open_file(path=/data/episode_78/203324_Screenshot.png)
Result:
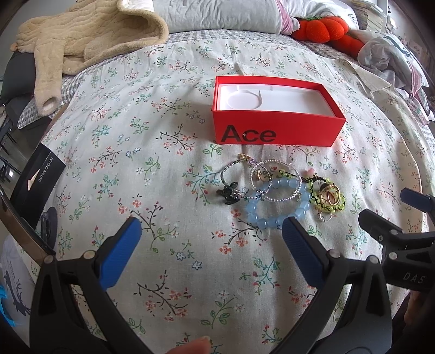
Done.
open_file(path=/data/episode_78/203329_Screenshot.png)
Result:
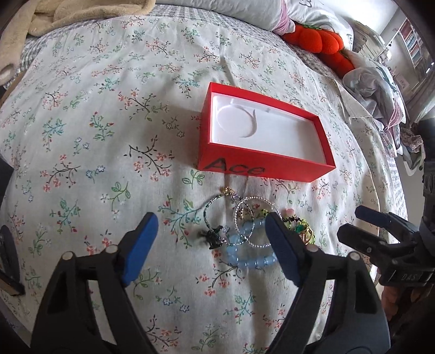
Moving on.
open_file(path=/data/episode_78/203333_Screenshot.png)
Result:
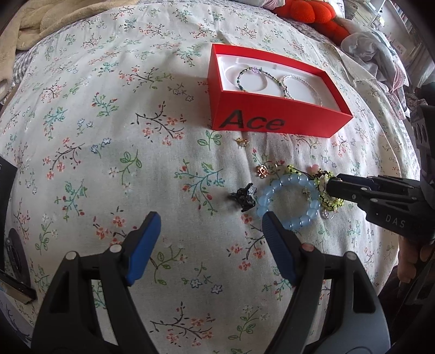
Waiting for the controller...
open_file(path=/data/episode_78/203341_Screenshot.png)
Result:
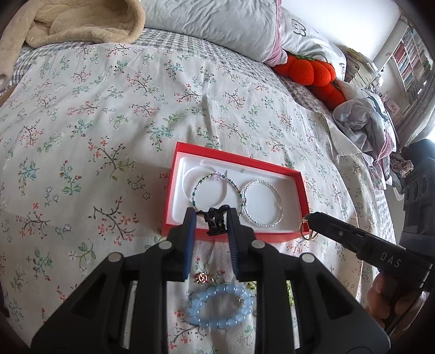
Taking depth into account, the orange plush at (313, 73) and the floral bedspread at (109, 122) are 817mm apart.
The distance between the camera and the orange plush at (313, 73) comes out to 570mm.
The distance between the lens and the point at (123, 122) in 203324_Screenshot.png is 264mm.
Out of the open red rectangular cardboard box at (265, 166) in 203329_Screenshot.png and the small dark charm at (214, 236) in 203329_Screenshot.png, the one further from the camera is the open red rectangular cardboard box.
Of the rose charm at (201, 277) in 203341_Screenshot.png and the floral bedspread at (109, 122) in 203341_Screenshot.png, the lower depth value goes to the rose charm.
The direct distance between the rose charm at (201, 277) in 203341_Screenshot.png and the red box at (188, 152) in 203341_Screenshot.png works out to 148mm.
